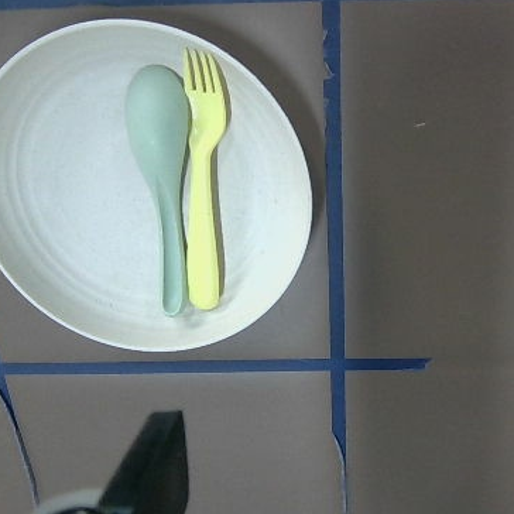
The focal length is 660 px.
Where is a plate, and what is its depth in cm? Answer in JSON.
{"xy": [55, 209], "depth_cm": 40.4}
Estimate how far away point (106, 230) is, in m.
0.414
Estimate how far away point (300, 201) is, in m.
0.390
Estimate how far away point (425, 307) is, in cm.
43.5
